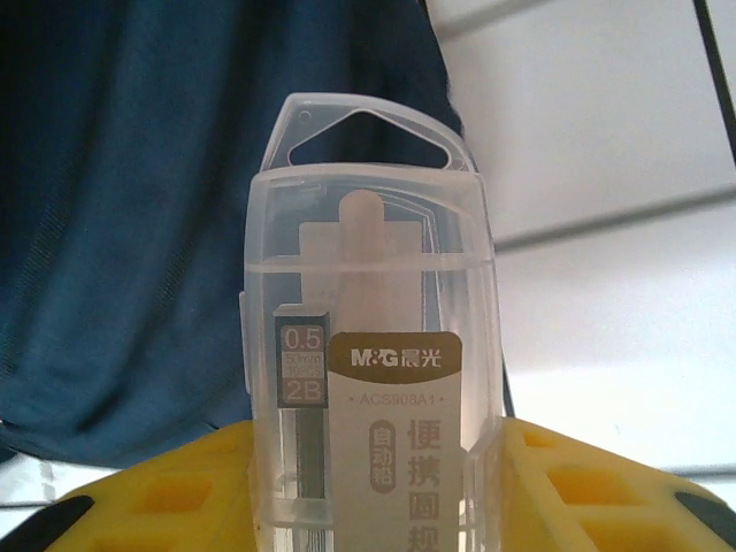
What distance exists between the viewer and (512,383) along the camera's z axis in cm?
19.2

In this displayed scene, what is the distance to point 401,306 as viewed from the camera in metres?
0.085

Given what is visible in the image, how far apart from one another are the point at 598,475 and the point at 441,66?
17.5 centimetres

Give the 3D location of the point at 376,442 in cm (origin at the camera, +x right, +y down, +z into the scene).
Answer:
(0.2, 3.0, 8.5)

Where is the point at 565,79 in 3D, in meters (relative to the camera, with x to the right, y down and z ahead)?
(0.081, -0.083, 0.185)

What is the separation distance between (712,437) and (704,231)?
0.077 metres

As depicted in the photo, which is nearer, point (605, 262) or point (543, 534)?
point (543, 534)

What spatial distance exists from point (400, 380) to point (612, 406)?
0.450ft

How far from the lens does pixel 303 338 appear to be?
87mm

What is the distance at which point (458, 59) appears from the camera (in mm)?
201

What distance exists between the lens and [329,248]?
0.284ft

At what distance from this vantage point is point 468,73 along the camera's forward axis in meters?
0.199

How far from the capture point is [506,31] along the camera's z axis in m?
0.193

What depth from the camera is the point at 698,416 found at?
16.9 centimetres

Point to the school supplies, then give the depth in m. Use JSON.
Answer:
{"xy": [368, 289], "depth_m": 0.085}

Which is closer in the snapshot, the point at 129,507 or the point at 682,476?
the point at 129,507

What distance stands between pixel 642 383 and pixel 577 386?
2.3 centimetres

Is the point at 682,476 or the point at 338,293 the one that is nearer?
the point at 338,293
